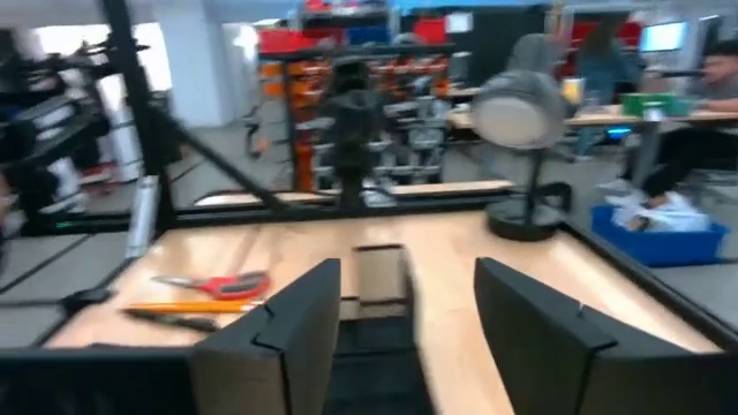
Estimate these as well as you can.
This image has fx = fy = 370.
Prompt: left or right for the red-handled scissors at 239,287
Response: left

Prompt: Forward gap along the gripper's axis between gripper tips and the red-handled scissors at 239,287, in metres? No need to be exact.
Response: 0.32 m

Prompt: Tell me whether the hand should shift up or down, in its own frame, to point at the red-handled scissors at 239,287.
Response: down

